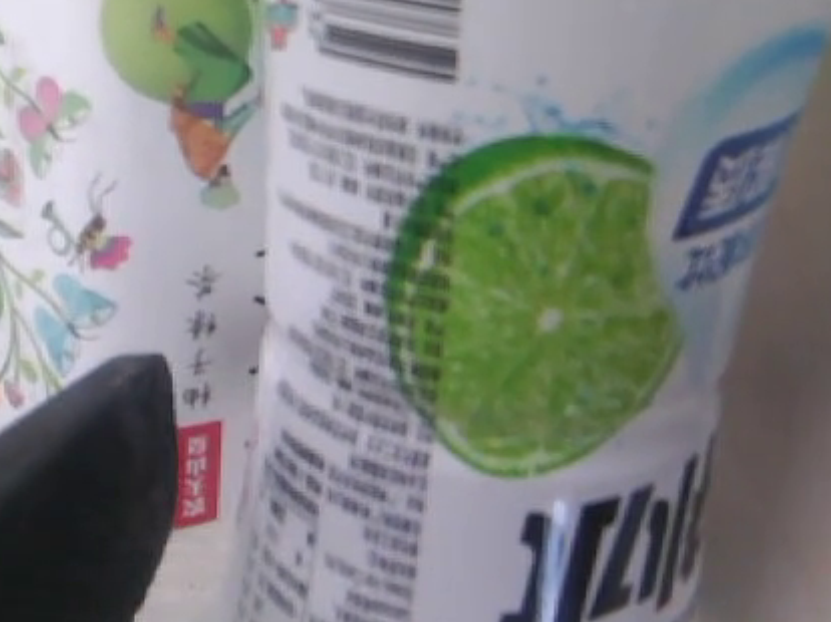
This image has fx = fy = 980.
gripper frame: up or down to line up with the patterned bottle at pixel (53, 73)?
Up.
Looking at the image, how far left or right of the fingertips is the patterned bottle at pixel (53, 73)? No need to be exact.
61 mm to the left.
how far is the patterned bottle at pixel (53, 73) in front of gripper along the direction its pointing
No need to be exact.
Approx. 24 mm.
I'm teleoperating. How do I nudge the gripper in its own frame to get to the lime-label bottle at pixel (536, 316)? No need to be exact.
1 mm to the right, 24 mm up and 16 mm back.
